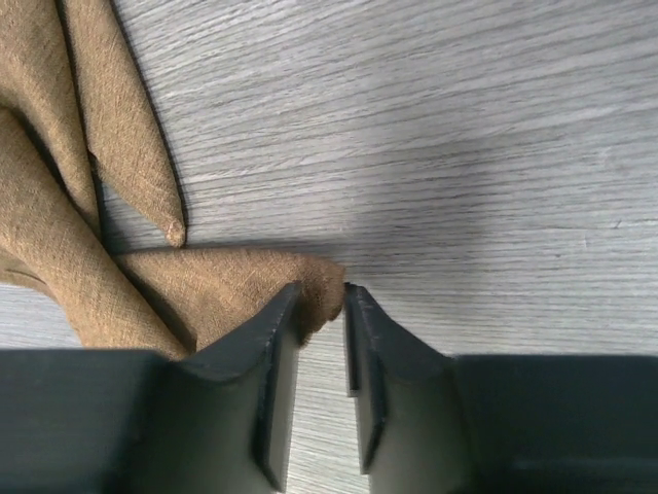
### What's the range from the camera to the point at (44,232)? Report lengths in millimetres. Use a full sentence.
The depth of the point at (44,232) is 186 millimetres.

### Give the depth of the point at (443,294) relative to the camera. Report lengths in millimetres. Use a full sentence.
The depth at the point at (443,294) is 145 millimetres.

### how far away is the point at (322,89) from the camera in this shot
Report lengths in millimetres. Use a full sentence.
From where the picture was taken, the point at (322,89) is about 139 millimetres away.

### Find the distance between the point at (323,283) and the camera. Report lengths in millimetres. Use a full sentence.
The depth at the point at (323,283) is 151 millimetres.

